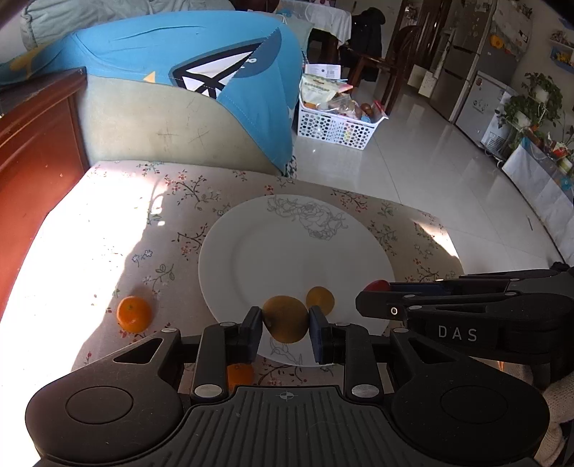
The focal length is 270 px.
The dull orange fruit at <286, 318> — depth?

Roughly 13.8 cm from the viewpoint.

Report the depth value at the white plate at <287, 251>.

I'd say 28.7 cm.

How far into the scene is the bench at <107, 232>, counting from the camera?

It's 25.9 cm away.

